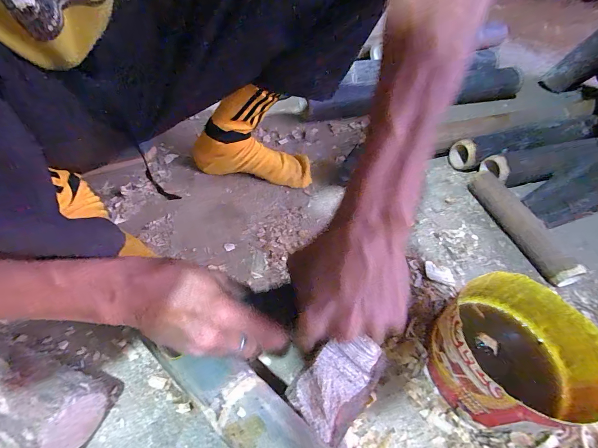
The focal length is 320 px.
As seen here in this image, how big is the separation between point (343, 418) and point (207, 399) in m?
0.12

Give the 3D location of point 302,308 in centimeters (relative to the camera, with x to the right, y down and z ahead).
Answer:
(0.2, 5.9, 21.9)

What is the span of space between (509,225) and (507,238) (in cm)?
2.2

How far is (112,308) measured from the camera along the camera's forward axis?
9.08 inches

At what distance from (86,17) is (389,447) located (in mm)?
457

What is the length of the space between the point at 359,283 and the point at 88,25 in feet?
0.84

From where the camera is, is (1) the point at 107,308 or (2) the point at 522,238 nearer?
(1) the point at 107,308

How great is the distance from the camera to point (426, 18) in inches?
7.63

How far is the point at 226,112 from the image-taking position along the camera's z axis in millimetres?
495

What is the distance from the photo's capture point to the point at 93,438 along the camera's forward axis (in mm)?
314

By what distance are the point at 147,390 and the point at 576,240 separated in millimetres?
665

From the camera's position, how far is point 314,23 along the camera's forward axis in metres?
0.39

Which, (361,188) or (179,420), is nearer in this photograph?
(361,188)

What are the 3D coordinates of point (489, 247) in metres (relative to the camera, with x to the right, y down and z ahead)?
(0.305, 0.038, 0.516)

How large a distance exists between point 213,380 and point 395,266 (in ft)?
0.63

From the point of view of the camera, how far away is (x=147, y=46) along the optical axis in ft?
1.18

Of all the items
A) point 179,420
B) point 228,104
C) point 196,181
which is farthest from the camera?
point 196,181

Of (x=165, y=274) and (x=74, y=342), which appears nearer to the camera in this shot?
(x=165, y=274)

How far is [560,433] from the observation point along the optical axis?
1.055ft

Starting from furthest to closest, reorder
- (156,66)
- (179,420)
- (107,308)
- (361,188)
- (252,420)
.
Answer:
1. (156,66)
2. (179,420)
3. (252,420)
4. (107,308)
5. (361,188)

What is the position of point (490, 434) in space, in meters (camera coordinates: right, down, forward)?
(0.197, 0.217, 0.330)

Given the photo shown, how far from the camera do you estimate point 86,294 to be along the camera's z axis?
22.2cm

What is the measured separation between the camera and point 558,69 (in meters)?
0.97
